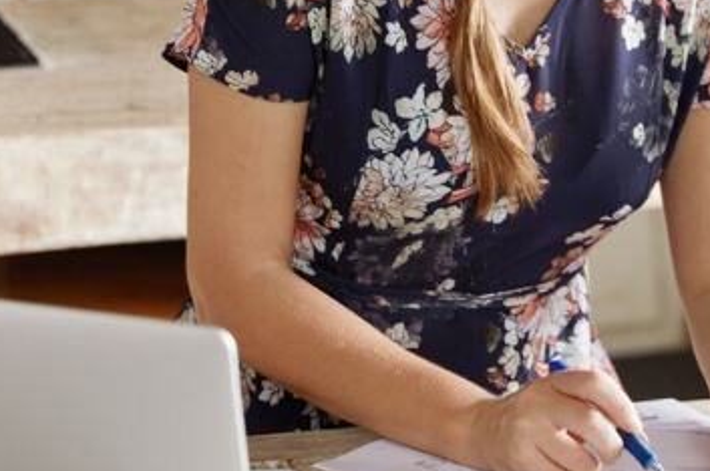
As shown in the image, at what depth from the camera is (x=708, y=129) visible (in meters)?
1.64

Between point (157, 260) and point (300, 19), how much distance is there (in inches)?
44.7

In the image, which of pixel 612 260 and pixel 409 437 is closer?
pixel 409 437

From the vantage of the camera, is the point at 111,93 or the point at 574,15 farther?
the point at 111,93

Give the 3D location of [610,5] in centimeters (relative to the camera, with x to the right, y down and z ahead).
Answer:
(20, -18, 161)

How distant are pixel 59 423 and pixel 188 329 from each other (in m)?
0.09

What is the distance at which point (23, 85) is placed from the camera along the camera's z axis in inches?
99.8

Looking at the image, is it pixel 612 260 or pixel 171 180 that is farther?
pixel 612 260

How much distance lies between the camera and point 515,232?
1.65m

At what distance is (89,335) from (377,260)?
2.15ft

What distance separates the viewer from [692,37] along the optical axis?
5.36 feet

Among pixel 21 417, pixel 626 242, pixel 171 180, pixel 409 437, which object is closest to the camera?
pixel 21 417

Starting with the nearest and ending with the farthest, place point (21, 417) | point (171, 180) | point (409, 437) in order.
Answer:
point (21, 417)
point (409, 437)
point (171, 180)

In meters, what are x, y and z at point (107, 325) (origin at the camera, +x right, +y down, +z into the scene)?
(-0.12, 0.04, 1.02)

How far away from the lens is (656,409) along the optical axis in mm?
1576

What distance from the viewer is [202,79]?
1539 mm

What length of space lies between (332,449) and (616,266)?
2636mm

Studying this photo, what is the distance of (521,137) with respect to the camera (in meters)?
1.59

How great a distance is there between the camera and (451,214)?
5.33 ft

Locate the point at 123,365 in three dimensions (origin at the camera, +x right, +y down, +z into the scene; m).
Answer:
(-0.11, 0.06, 1.02)

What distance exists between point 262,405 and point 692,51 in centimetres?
46

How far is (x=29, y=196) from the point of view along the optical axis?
233cm

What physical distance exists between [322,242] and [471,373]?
0.17m
